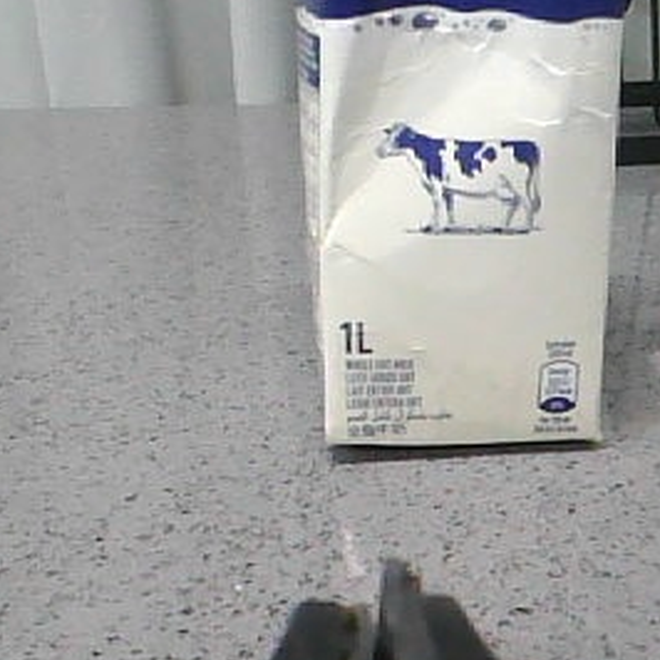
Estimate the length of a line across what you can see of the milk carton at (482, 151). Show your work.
Real size ≈ 7.3 cm
Endpoints: (303, 151), (611, 151)
Apparent size = 611 − 303 = 308 px
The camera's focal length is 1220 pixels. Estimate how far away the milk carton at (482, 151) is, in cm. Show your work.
Distance = focal length × real size ÷ apparent size = 1220 × 7.3 ÷ 308 = 28.9 cm
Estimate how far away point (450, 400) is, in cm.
31.4
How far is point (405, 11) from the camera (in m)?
0.28
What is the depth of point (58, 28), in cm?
72.8
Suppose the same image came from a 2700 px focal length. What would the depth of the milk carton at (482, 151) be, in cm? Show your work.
Distance = focal length × real size ÷ apparent size = 2700 × 7.3 ÷ 308 = 64.0 cm
